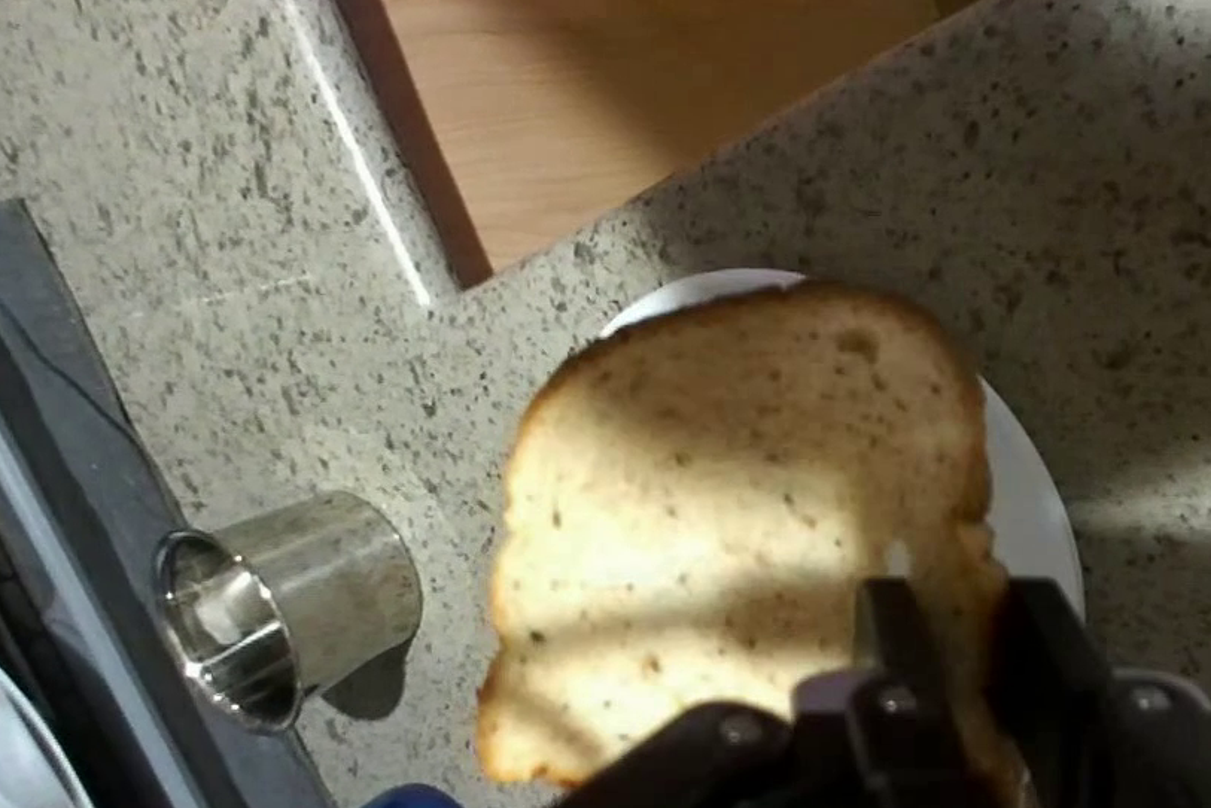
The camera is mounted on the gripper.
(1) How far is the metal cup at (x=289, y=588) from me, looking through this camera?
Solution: 0.483 m.
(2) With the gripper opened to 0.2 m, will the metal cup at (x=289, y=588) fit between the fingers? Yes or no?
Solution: Yes.
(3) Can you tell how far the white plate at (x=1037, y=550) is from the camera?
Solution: 0.349 m.
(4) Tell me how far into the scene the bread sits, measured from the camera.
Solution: 0.175 m.
